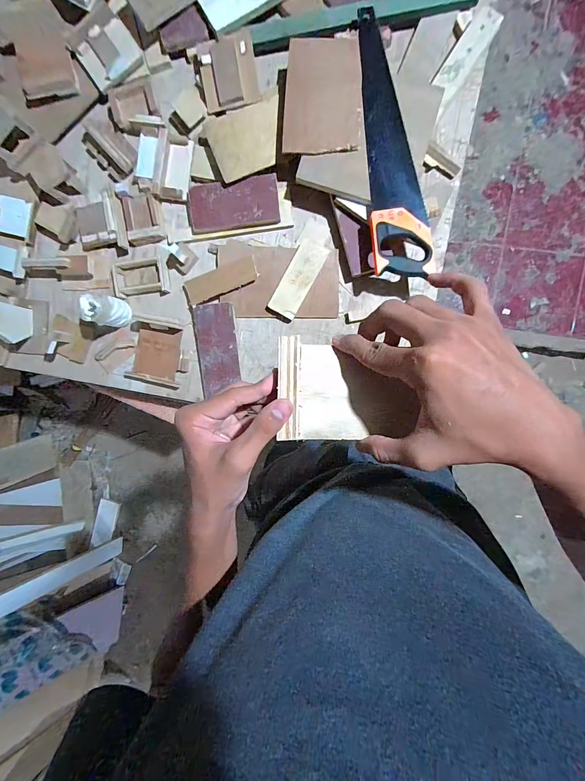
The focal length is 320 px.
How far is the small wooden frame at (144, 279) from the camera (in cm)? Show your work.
Opposite edges: (112, 276), (168, 276)
Real span: about 12.9 cm
Span in pixels = 168 - 112 = 56 px
Depth = focal length * real span / span in pixels = 320 * 12.9 / 56 = 73.7 cm
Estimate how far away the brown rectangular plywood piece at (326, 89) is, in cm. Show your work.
Opposite edges: (321, 38), (321, 154)
Real span: about 22.9 cm
Span in pixels = 154 - 38 = 116 px
Depth = focal length * real span / span in pixels = 320 * 22.9 / 116 = 63.2 cm
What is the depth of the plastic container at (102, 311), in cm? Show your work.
Opposite edges: (78, 308), (132, 314)
Real span: about 11.9 cm
Span in pixels = sqrt((132 - 78)^2 + (314 - 308)^2) = 54 px
Depth = focal length * real span / span in pixels = 320 * 11.9 / 54 = 70.5 cm
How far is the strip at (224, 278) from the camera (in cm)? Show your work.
Opposite edges: (186, 296), (255, 266)
Real span: about 16.8 cm
Span in pixels = sqrt((255 - 186)^2 + (296 - 266)^2) = 75 px
Depth = focal length * real span / span in pixels = 320 * 16.8 / 75 = 71.7 cm
